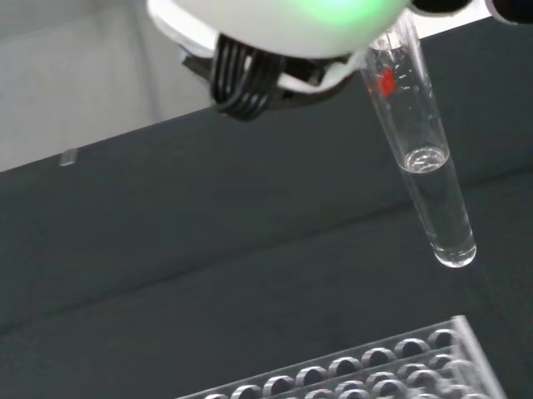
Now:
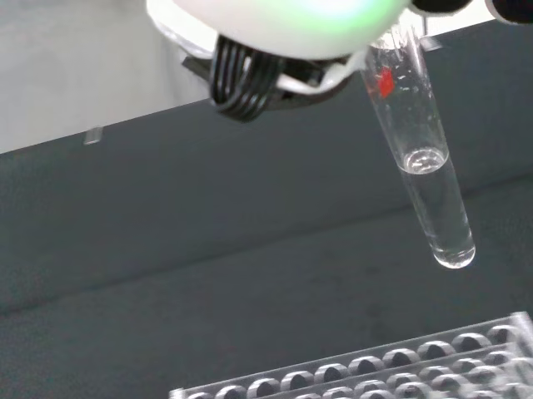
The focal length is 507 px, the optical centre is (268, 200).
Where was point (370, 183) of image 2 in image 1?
[330, 196]
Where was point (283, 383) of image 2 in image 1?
[236, 395]
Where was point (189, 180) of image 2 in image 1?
[157, 199]
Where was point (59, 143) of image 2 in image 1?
[33, 166]
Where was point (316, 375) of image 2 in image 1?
[265, 387]
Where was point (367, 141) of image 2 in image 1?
[329, 155]
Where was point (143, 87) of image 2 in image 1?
[125, 106]
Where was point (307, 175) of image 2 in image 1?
[271, 190]
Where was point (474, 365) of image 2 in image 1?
[417, 370]
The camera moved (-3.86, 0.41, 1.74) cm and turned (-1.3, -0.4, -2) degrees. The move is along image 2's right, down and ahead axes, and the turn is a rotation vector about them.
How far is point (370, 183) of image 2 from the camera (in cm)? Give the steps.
Same point in image 1: (330, 196)
Lens distortion: small
With the camera's turn undone = (330, 196) rotated by (1.3, 0.4, 2) degrees = (334, 187)
Parallax in x = 334 - 370 = -36 px
Pixels from centre = 334 - 268 = 66 px
Depth = (focal length * move right - pixels from centre * move ahead) / parallax = (507 * (-3.86) - 66 * 1.74) / (-36) = (-1957.02 - 114.84) / (-36) = -2071.86 / (-36) = 57.6 cm
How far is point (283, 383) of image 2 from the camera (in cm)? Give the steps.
Same point in image 1: (236, 395)
Lens distortion: small
With the camera's turn undone = (236, 395) rotated by (1.3, 0.4, 2) degrees = (233, 381)
Parallax in x = 233 - 283 = -50 px
Pixels from centre = 233 - 268 = -35 px
Depth = (focal length * move right - pixels from centre * move ahead) / parallax = (507 * (-3.86) - (-35) * 1.74) / (-50) = (-1957.02 - (-60.9)) / (-50) = -1896.12 / (-50) = 37.9 cm
